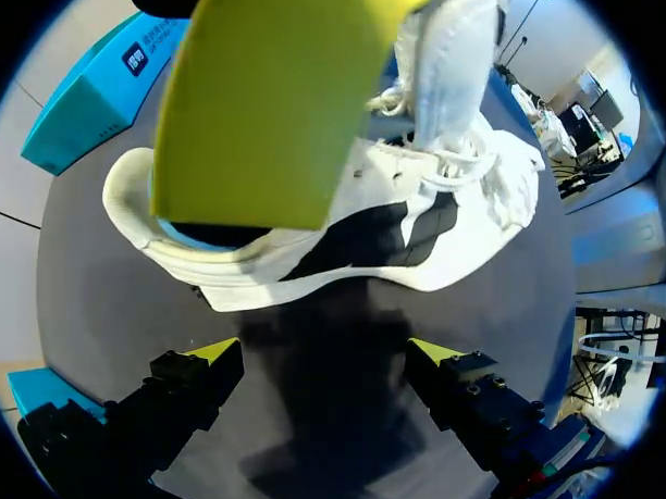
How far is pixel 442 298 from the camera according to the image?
0.594 ft

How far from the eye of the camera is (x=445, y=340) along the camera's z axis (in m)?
0.174

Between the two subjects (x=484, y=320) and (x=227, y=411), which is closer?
(x=227, y=411)

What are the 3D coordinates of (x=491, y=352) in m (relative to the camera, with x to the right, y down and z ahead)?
(0.160, 0.102, 0.173)

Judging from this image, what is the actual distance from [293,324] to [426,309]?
0.362ft

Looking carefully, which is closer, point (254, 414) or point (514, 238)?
point (254, 414)

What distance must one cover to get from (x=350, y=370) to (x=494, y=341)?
148 millimetres

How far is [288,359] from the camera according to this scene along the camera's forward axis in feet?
0.546

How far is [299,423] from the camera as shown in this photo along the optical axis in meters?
0.155

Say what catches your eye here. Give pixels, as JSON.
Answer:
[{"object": "insole", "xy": [274, 98]}, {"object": "shoe", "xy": [415, 234]}]

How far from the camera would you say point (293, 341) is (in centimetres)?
16.9

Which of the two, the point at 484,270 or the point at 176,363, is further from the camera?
the point at 484,270

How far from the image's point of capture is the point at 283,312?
0.173m

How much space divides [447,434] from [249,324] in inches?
8.92

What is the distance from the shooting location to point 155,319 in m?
0.164

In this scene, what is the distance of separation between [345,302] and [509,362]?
0.199 metres

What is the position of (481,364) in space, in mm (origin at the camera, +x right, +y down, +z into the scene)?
(57, 43, 66)

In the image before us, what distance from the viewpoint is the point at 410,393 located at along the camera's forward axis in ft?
0.540
